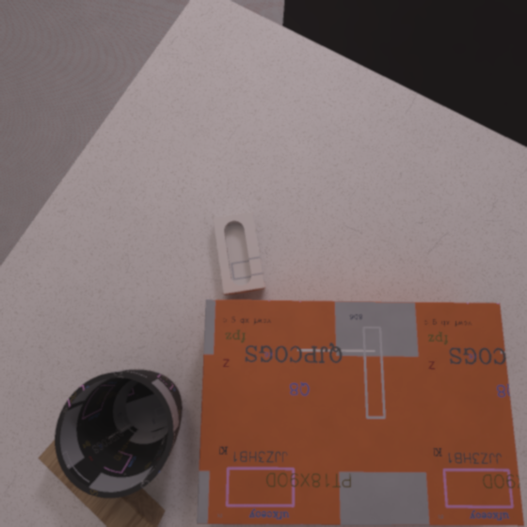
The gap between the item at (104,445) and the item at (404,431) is 1.5 centimetres.
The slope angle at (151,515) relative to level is 90 deg.
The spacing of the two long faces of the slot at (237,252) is 2.0 centimetres.
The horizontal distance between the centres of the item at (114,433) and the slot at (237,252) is 15.9 centimetres.
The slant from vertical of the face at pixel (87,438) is 7 deg.
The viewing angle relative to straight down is 10 deg.
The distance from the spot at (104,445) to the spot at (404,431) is 23.4 centimetres.
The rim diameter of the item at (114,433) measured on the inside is 7.2 centimetres.
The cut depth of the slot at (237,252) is 1.0 centimetres.
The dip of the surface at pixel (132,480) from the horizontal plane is 87 deg.
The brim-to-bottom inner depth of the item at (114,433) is 8.0 centimetres.
